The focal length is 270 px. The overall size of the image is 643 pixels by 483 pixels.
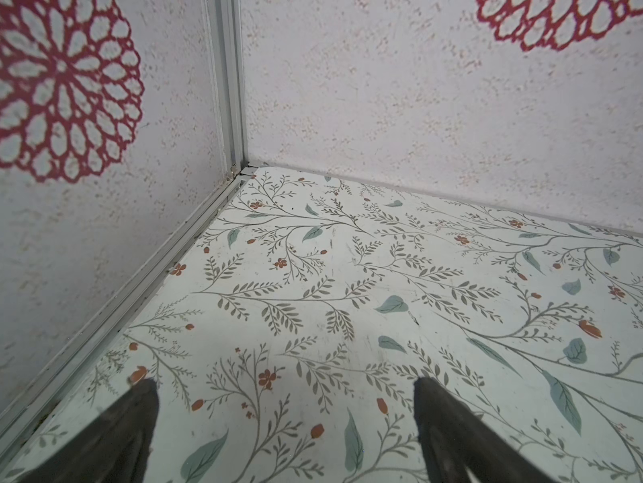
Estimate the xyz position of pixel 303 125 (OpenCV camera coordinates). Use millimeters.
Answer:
(-33, -178, 441)

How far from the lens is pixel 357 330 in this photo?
244 millimetres

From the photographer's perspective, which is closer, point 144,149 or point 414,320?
point 414,320

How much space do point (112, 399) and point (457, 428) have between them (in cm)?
22.1

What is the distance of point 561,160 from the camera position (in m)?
0.404

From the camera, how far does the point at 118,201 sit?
0.892ft

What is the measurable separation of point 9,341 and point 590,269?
571 mm

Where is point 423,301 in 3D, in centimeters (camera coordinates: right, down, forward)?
(9.6, 5.4, 27.6)

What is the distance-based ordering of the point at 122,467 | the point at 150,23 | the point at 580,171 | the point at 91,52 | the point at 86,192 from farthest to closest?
the point at 580,171 > the point at 150,23 > the point at 86,192 > the point at 91,52 > the point at 122,467

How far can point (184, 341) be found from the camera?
0.216 meters

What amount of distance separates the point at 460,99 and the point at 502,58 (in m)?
0.053

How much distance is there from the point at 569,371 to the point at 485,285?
85 millimetres

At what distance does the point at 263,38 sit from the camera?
1.237 ft

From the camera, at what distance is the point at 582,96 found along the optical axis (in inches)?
14.19

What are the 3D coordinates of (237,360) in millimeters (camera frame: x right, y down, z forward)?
(-69, 89, 210)

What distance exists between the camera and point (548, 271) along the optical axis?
0.327 meters

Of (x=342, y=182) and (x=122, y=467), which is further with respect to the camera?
(x=342, y=182)

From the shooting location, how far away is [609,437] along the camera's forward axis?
0.694 ft

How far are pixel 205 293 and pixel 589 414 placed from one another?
0.313 meters

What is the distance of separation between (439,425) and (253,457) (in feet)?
0.457

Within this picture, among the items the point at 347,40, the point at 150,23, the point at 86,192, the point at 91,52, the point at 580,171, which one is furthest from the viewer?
the point at 580,171

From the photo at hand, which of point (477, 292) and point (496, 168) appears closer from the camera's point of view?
point (477, 292)

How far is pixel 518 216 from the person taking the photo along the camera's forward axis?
0.400m
